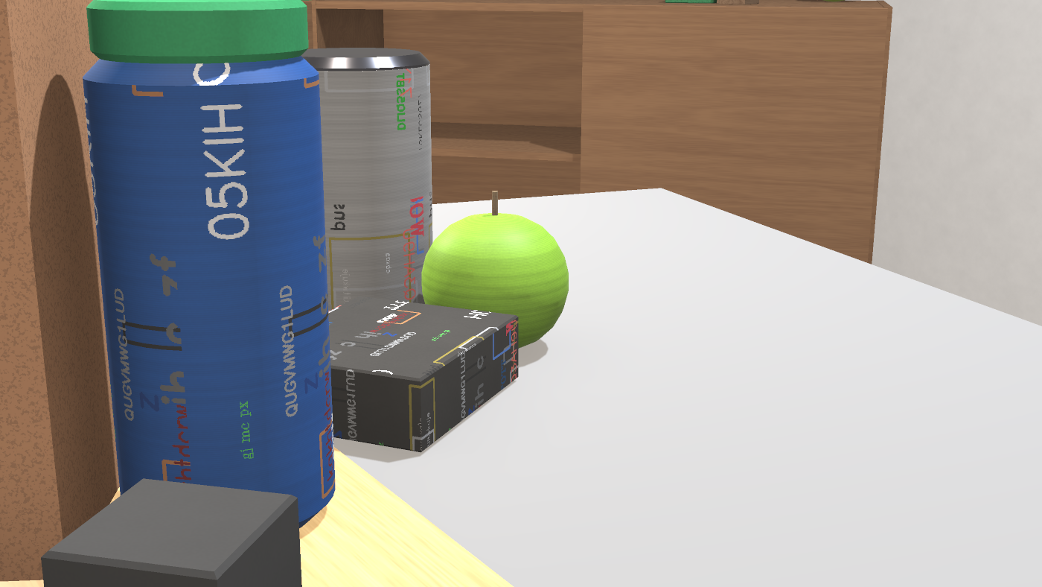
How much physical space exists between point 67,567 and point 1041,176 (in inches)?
119.87

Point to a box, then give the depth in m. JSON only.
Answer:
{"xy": [414, 368], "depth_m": 0.413}

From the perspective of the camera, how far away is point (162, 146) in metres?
0.306

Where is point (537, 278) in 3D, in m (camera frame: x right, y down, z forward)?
(0.007, -0.006, 0.493)

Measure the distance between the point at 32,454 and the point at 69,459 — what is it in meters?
0.015

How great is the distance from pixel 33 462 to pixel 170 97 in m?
0.102

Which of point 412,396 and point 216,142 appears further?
point 412,396

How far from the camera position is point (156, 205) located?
31.1 centimetres

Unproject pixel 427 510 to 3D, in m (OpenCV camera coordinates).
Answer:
(-0.028, 0.066, 0.369)

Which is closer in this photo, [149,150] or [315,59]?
[149,150]

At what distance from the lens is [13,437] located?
31.5cm

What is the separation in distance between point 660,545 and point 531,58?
1.618 meters

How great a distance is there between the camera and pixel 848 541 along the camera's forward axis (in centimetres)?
35.0

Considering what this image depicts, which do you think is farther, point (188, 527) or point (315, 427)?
point (315, 427)

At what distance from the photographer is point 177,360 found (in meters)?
0.321

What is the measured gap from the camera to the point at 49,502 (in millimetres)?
320

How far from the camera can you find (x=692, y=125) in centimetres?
159.0

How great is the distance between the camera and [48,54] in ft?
1.045
